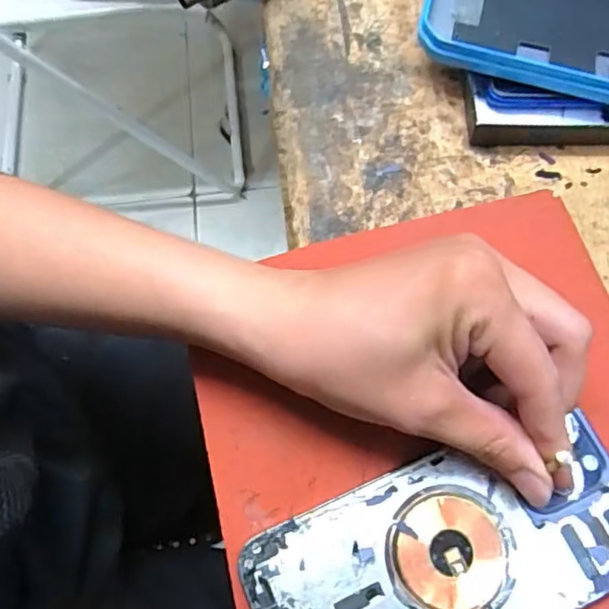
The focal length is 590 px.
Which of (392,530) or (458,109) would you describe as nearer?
(392,530)

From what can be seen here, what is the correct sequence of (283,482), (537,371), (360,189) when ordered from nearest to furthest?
(537,371), (283,482), (360,189)

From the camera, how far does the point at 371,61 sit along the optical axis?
35.1cm

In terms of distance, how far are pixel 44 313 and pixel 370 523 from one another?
168 mm

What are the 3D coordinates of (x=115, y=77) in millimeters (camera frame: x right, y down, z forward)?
(-413, -499, 1339)

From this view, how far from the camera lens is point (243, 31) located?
4.325 ft

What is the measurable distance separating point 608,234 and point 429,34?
0.468 feet

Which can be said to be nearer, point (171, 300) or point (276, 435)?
point (171, 300)

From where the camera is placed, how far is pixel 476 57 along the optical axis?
312 millimetres

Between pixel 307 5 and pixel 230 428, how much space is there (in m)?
0.264

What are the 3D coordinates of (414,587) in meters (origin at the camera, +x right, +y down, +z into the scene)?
(0.043, 0.111, 0.226)

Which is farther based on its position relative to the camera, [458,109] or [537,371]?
[458,109]

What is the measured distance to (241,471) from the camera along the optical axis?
259 mm

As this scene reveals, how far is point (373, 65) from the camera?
1.146 ft

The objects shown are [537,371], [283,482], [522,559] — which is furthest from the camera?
[283,482]

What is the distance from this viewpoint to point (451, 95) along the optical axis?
33.6cm

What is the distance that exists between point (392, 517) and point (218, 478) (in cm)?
7.8

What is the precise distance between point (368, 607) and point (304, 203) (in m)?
0.193

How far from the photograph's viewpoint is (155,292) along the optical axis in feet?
0.790

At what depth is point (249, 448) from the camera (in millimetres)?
263

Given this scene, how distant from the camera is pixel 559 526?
0.232m

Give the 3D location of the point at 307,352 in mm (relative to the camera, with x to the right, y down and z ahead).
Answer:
(1, 18, 218)

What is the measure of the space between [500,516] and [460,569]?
0.027 m
